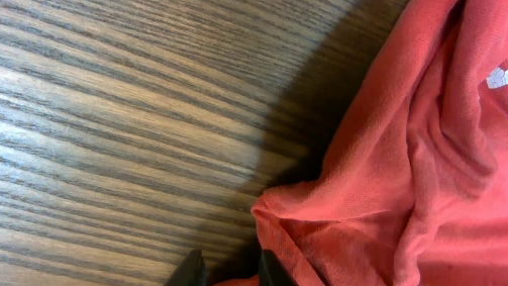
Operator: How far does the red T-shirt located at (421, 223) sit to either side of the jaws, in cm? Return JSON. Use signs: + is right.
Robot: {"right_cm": 8.3}
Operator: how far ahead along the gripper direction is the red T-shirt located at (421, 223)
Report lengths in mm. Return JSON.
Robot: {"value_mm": 43}
